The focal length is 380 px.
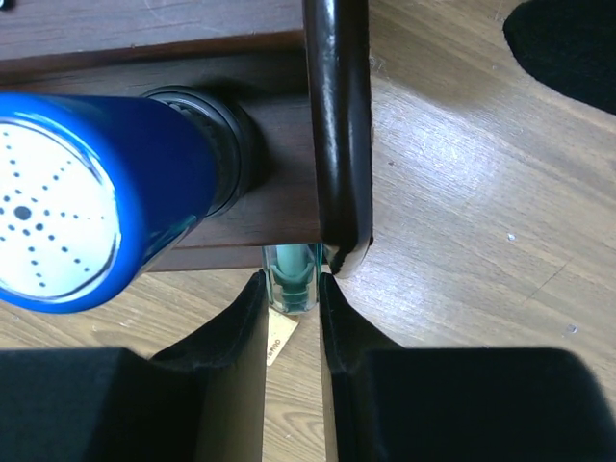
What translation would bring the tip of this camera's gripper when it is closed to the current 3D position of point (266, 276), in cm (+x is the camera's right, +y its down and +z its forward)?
(-1.1, -0.3, -0.6)

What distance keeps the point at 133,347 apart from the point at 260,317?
152mm

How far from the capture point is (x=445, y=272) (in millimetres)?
202

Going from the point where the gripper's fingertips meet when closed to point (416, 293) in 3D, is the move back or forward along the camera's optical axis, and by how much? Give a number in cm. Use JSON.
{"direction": "forward", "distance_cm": 5.7}

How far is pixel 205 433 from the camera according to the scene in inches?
2.38

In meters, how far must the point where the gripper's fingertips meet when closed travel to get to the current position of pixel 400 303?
0.08

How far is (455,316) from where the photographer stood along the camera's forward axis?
209 millimetres

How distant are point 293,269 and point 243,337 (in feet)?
0.16

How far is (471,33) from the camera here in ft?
0.56

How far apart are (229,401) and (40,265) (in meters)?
0.04

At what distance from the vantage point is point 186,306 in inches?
8.50

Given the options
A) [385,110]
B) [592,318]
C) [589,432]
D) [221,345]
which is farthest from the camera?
[592,318]

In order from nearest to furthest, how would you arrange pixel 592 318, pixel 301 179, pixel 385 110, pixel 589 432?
pixel 589 432, pixel 301 179, pixel 385 110, pixel 592 318

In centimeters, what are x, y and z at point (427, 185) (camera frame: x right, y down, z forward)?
(5.9, -2.4, 19.0)

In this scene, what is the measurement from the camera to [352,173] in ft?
0.22

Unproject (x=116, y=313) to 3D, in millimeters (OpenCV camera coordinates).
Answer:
(-113, 47, 220)

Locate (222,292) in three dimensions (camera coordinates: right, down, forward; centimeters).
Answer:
(-4.9, 3.3, 21.2)

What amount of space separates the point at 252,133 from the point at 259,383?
0.07m

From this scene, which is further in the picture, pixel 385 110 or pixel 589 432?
pixel 385 110

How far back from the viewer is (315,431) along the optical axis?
9.33 inches

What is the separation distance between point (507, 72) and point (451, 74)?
26 millimetres

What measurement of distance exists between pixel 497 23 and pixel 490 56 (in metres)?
0.01

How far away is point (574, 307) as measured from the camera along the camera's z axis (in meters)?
0.20

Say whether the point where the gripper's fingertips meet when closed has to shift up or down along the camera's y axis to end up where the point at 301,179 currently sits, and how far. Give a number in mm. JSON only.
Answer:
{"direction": "up", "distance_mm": 34}

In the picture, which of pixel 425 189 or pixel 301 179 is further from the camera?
pixel 425 189

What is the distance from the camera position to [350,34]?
60 millimetres

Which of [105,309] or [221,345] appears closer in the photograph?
[221,345]
